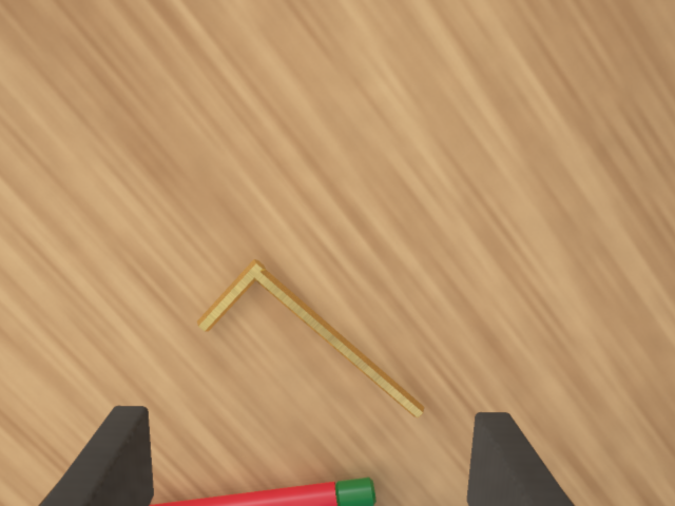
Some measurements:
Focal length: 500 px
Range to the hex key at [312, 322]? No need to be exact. 0.14 m.
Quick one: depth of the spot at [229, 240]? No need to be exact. About 0.14 m.
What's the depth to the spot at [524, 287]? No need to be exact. That's 0.14 m.
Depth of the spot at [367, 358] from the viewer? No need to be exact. About 0.14 m from the camera.
